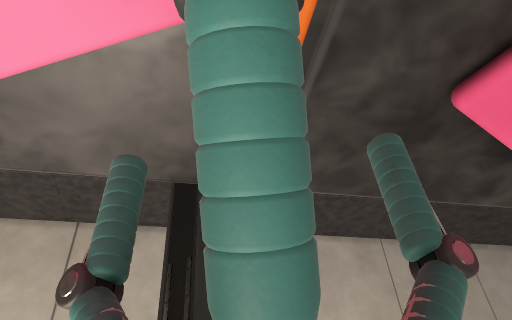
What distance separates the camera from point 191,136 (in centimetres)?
29.2

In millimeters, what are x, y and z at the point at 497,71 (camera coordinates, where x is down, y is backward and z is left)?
(-56, -242, -152)

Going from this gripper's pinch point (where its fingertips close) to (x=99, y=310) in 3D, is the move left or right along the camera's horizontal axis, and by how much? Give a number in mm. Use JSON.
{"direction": "left", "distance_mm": 43}

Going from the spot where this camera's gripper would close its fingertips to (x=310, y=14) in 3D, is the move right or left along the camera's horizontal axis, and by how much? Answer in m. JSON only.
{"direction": "right", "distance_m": 0.024}

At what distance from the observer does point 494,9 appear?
226 mm

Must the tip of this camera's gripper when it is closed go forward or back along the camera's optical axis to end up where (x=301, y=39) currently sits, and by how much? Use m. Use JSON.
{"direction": "forward", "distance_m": 0.037}

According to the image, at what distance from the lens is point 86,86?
0.251 meters

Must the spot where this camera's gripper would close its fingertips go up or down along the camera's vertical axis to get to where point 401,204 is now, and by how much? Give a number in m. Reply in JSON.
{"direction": "down", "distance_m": 0.037}

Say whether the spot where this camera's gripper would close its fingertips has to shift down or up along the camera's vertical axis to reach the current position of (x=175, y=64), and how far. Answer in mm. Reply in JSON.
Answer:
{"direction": "up", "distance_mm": 38}

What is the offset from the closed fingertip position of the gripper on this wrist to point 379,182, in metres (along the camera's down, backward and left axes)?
(0.030, -0.009, -0.046)

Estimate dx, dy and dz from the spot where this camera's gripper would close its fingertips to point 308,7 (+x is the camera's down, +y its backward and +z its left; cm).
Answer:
(-4.0, -2.5, -2.3)

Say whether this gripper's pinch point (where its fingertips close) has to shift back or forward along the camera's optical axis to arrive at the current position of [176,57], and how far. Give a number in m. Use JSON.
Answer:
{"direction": "forward", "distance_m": 0.107}

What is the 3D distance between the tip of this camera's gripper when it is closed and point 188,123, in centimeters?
15.8

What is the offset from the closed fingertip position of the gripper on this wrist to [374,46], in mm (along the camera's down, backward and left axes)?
(-49, -109, -75)

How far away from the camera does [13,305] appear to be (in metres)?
1.631

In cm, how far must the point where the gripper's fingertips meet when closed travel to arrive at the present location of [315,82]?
13.8

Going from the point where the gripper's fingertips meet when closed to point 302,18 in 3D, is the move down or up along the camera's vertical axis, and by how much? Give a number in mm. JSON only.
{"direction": "up", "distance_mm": 37}

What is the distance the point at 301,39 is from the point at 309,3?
17mm
